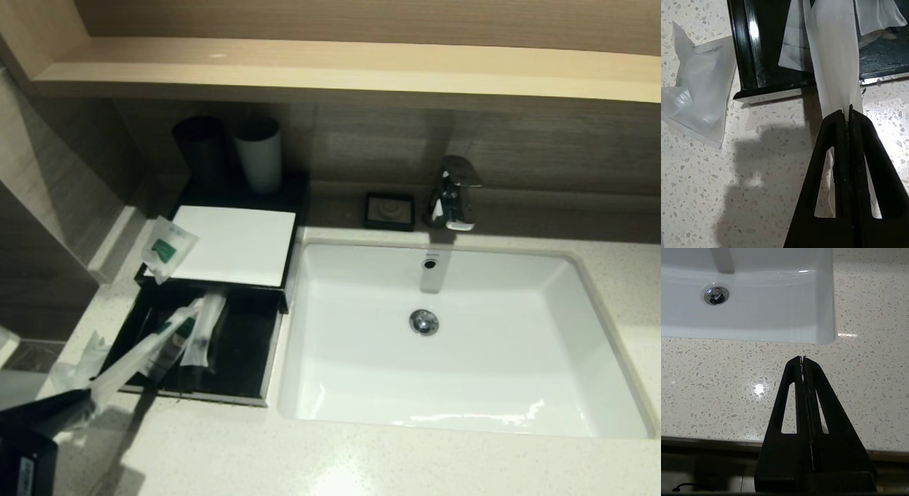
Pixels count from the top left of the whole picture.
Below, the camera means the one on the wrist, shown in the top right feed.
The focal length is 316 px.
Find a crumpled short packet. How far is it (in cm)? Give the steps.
Location: (696, 91)
Edge pixels: (681, 132), (701, 44)
Apparent size = sqrt((701 - 681)^2 + (132 - 44)^2) = 90 px
True size: about 7.2 cm
Depth = focal length * true size / apparent size = 316 * 7.2 / 90 = 25.3 cm
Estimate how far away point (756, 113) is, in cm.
26.2
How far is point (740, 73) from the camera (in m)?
0.216
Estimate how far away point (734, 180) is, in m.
0.261
